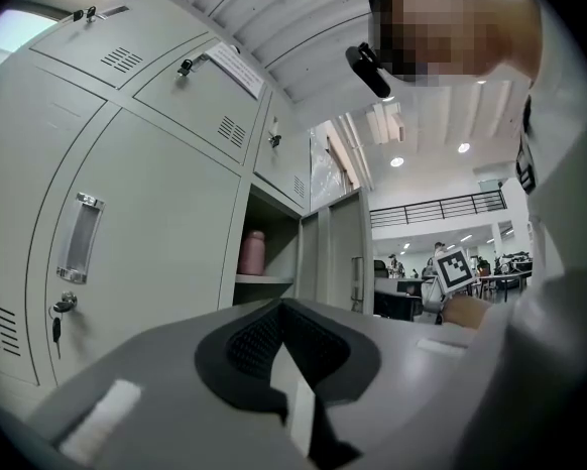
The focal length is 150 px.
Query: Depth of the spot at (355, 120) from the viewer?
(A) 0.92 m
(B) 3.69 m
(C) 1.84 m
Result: B
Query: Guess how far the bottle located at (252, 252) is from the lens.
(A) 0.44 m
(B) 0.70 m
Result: A
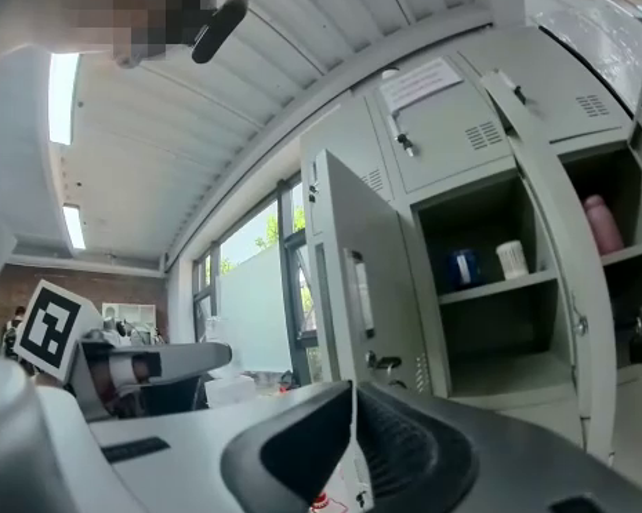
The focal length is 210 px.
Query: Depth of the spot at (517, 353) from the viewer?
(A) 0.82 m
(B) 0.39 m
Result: B
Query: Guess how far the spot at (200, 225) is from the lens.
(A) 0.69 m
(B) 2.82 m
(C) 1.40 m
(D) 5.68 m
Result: B
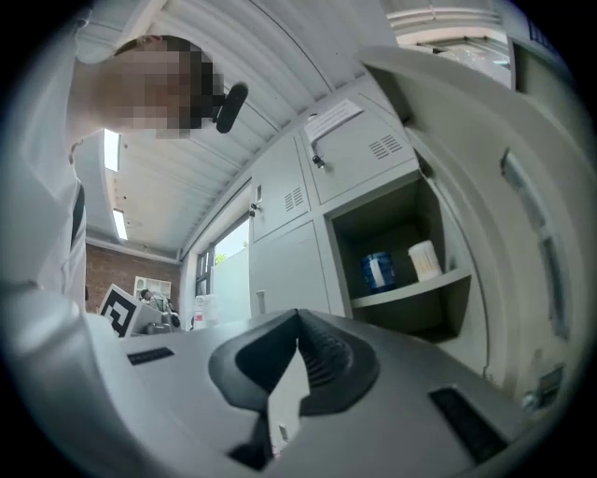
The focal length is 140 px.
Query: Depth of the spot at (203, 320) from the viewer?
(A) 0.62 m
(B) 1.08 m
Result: B
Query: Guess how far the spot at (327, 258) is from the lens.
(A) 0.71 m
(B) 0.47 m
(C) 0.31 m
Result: C
